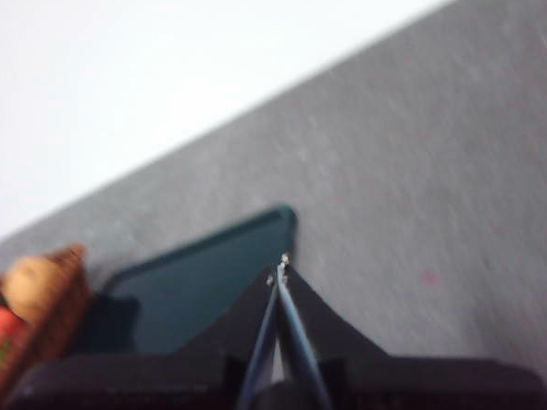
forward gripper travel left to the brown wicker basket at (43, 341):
231 mm
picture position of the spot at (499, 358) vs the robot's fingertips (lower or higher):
lower
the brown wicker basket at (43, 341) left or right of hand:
left
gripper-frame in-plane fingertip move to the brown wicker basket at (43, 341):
233 mm left; 215 mm down
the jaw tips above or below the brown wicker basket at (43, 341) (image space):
above
